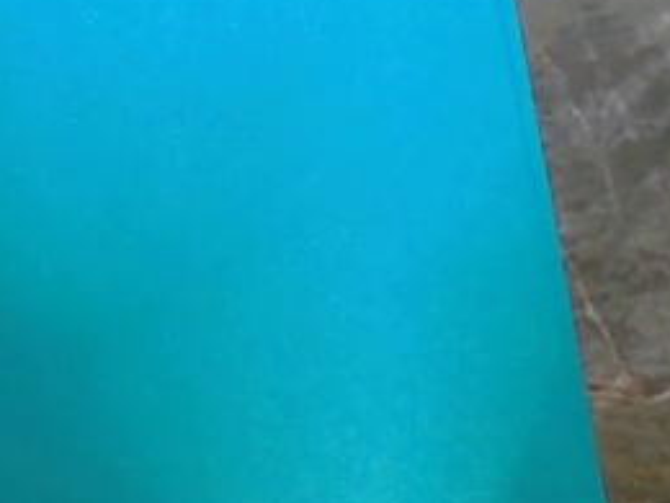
Question: please estimate depth for the spot at pixel (14, 83)
(A) 4 inches
(B) 8 inches
Answer: A

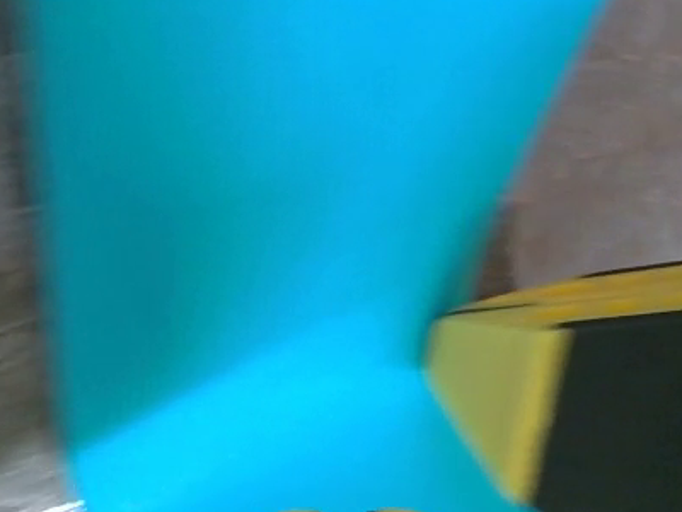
Question: please estimate depth for the spot at pixel (462, 418)
(A) 18 inches
(B) 10 inches
(C) 5 inches
Answer: C

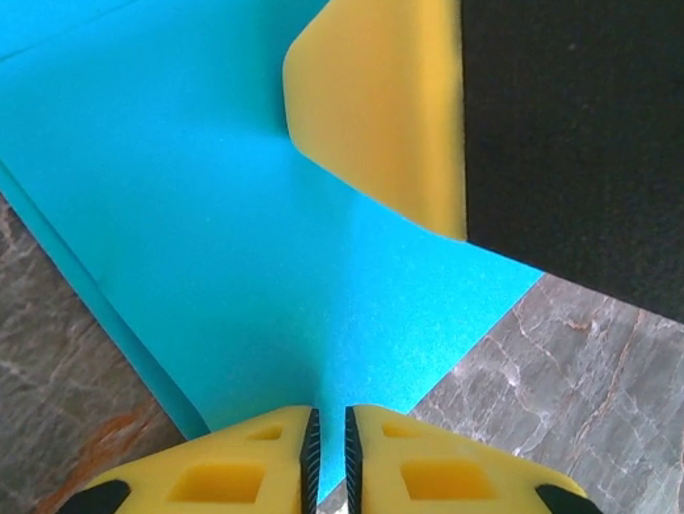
Question: please estimate depth for the spot at pixel (114, 318)
(A) 3 inches
(B) 2 inches
Answer: A

